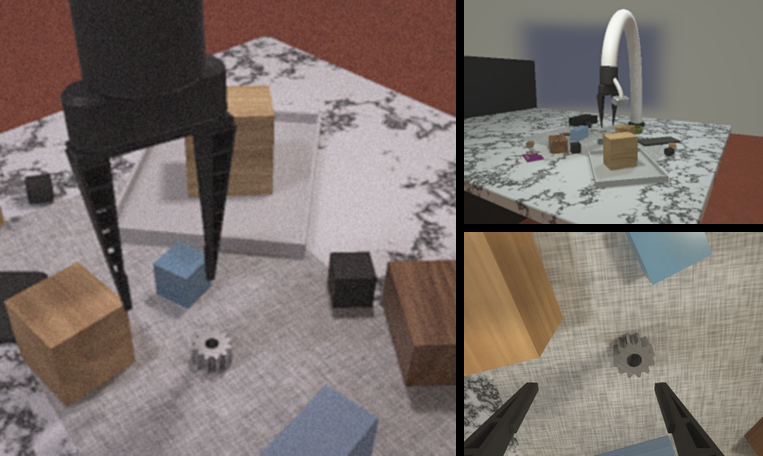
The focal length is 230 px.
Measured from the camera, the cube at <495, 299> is 0.099 m away.
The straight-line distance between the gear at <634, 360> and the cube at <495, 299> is 0.105 m.
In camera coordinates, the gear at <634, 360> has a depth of 0.173 m.
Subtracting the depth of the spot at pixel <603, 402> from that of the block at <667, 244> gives -0.083 m.
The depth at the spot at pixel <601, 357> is 0.180 m.
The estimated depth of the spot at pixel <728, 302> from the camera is 0.163 m.
